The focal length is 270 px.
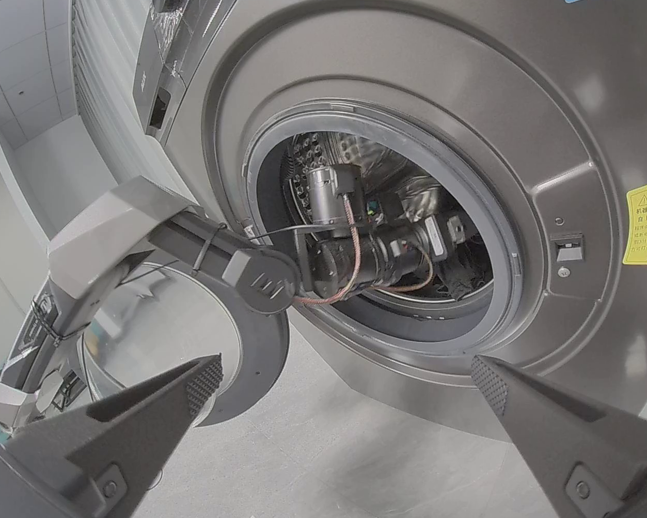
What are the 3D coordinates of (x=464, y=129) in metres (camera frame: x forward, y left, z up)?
(0.132, -0.083, 0.074)

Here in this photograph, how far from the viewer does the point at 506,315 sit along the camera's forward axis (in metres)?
0.201

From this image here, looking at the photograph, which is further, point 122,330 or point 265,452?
point 265,452

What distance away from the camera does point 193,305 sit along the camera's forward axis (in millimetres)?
411

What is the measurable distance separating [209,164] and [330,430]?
66.9cm

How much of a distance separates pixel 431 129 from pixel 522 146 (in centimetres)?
5.5

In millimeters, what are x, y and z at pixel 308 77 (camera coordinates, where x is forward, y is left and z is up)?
(169, 13, 132)

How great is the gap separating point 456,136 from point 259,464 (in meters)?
0.857

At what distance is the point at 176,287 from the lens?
395 mm

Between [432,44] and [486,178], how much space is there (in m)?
0.086

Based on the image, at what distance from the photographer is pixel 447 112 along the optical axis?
0.132 metres

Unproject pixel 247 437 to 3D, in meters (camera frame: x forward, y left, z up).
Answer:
(0.747, 0.236, -0.556)

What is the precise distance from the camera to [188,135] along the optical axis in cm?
31.4

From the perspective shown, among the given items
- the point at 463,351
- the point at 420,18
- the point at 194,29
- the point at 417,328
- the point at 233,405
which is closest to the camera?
the point at 420,18

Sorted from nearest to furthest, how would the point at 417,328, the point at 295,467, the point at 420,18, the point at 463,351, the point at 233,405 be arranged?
the point at 420,18, the point at 463,351, the point at 417,328, the point at 233,405, the point at 295,467

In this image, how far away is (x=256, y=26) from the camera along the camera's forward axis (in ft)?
0.487

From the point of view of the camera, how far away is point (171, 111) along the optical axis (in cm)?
29.9

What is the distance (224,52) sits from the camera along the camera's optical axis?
0.181 metres

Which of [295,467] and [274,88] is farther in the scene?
[295,467]

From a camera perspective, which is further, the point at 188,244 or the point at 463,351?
the point at 463,351

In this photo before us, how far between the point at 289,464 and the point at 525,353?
649mm

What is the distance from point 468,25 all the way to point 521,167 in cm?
8.4

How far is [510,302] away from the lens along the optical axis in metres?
0.190
